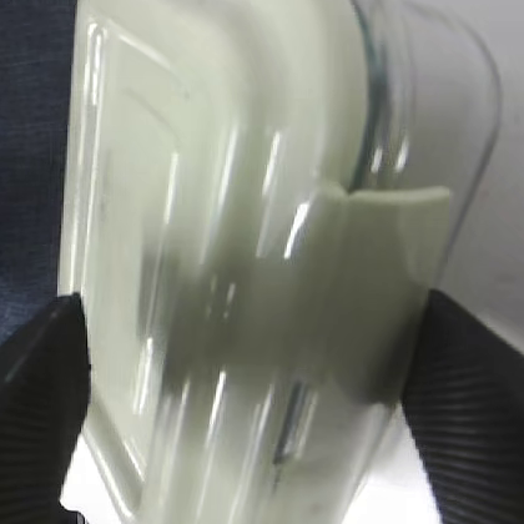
How far is the lid near (x=223, y=238) from the end effector fingertips? Reply in plain English. The gap between the jaw tips and the lid near (x=223, y=238) is about 0.025 meters.
